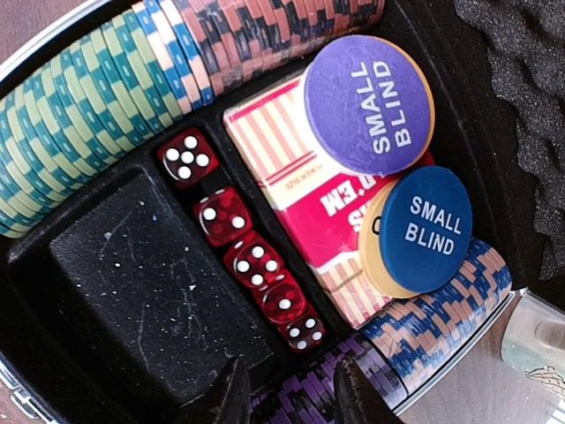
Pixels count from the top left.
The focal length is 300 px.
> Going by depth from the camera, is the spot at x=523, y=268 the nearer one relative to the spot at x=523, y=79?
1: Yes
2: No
2
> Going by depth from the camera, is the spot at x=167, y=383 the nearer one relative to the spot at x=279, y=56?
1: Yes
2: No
2
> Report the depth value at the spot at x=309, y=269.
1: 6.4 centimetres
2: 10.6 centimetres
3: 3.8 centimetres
2
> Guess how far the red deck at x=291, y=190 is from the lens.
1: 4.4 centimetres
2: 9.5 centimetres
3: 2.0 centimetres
2
